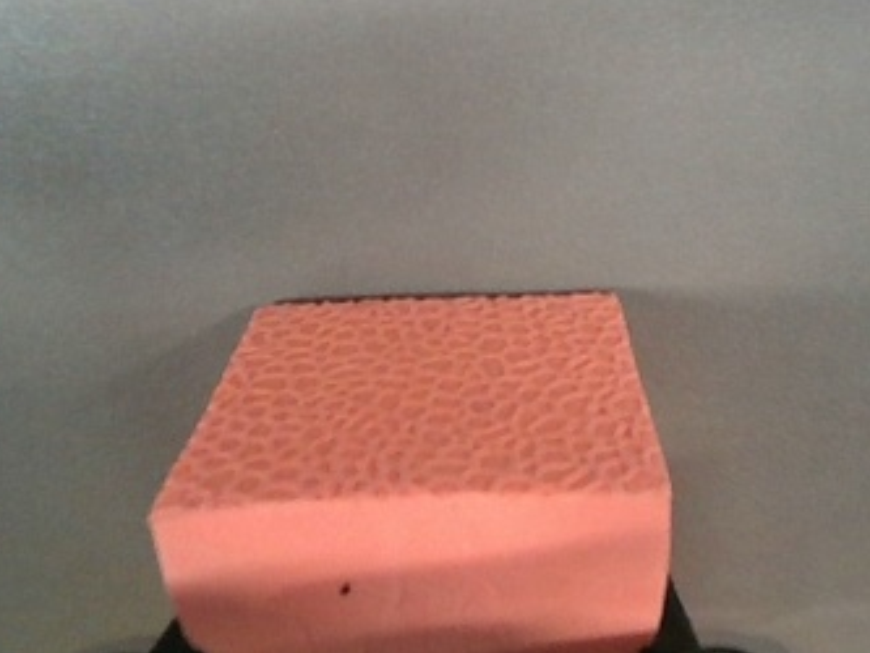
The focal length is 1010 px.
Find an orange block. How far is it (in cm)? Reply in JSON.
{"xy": [414, 510], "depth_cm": 11.3}
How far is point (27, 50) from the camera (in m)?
0.159
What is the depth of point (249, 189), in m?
0.165
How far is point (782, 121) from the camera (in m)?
0.163
